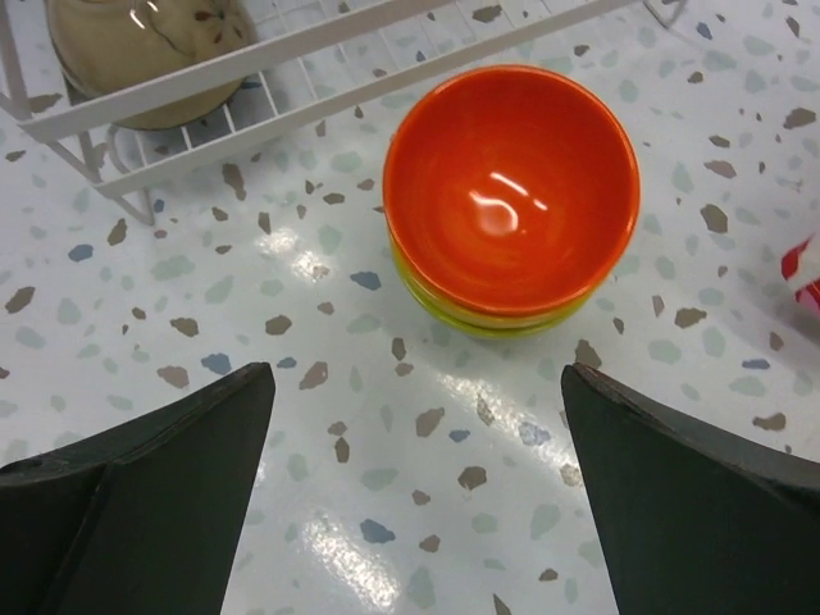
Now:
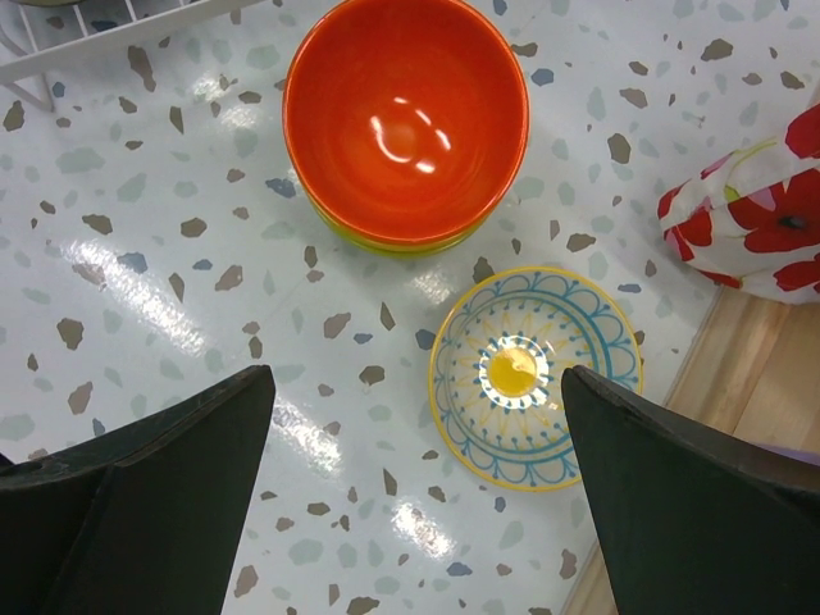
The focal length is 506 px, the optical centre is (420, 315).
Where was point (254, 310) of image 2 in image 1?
[340, 409]
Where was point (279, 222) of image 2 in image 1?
[365, 315]
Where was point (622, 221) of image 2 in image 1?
[732, 292]
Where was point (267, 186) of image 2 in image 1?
[351, 280]
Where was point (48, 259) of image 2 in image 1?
[134, 364]
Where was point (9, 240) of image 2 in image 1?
[100, 347]
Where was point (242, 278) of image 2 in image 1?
[327, 375]
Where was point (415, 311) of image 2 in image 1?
[516, 403]
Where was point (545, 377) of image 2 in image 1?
hidden
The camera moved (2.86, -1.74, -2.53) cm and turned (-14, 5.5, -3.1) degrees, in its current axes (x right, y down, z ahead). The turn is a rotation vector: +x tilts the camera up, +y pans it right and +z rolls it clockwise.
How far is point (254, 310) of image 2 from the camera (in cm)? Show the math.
Same point in image 1: (340, 409)
Lens distortion: small
Without the rotation = (340, 409) rotated by (14, -5.5, 3.1) degrees = (289, 279)
Shift in x = 289 − 254 = 35 px
Pixels from centre = 289 − 420 = -131 px
Depth = (focal length × move right − pixels from centre × move ahead) ÷ shift = (506 × 2.86 − (-131) × (-2.53)) ÷ 35 = (1447.16 − 331.43) ÷ 35 = 1115.73 ÷ 35 = 31.9 cm
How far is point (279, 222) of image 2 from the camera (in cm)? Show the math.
Same point in image 1: (365, 315)
Lens distortion: small
Without the rotation = (365, 315) rotated by (14, -5.5, 3.1) degrees = (316, 183)
Shift in y = 183 − 222 = -39 px
Pixels from centre = 183 − 315 = -132 px
Depth = (focal length × move down − pixels from centre × move ahead) ÷ shift = (506 × (-1.74) − (-132) × (-2.53)) ÷ (-39) = (-880.44 − 333.96) ÷ (-39) = -1214.4 ÷ (-39) = 31.1 cm
